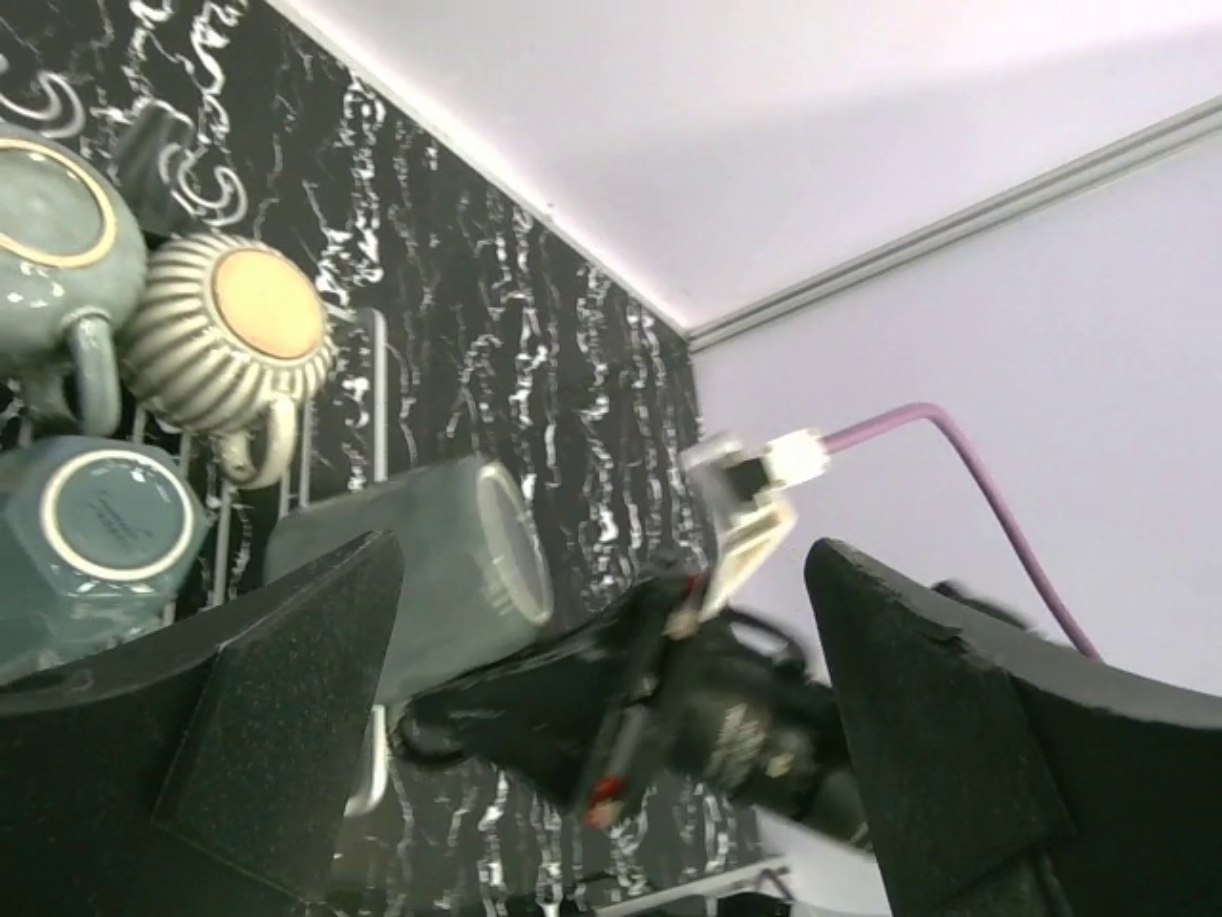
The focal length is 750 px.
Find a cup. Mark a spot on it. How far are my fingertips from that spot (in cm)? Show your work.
Where the fingertips would meet: pixel (604, 562), depth ≈ 14.9 cm
Cup: pixel (226, 344), depth ≈ 35.0 cm
Ahead = object depth − fingertip depth = 35.0 − 14.9 = 20.1 cm
Right of the fingertips ≈ -18.2 cm
Down from the fingertips ≈ -7.6 cm
Straight-line distance = √(ahead² + right² + down²) = √(20.1² + (-18.2)² + (-7.6)²) = 28.2 cm
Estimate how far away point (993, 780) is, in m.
0.080
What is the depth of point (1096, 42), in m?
0.754
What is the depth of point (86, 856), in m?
0.064
